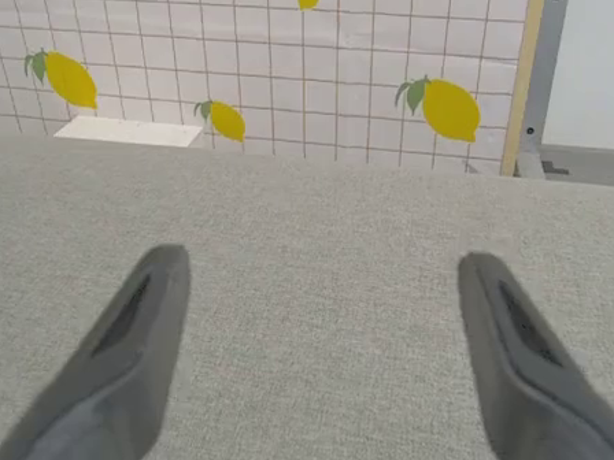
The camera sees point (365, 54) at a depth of 0.92m.
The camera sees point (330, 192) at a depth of 0.43m.
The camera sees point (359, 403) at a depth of 0.28m.
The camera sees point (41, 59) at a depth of 1.02m.
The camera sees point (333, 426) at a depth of 0.27m.
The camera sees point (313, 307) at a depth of 0.33m.
